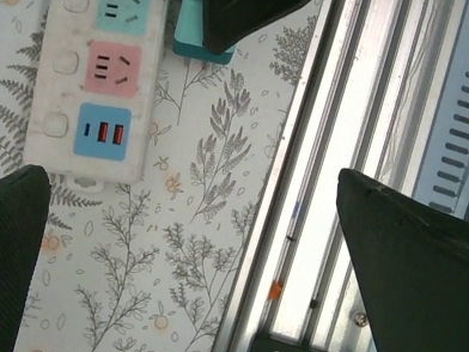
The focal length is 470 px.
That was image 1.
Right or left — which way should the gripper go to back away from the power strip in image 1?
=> right
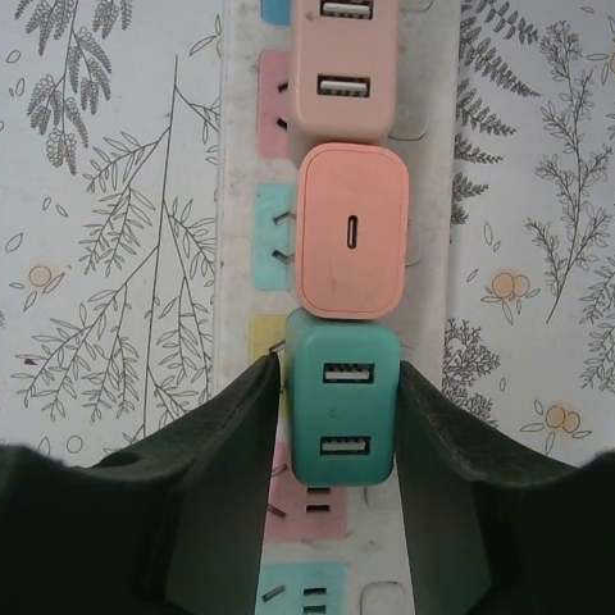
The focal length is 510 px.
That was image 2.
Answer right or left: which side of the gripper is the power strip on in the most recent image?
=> right
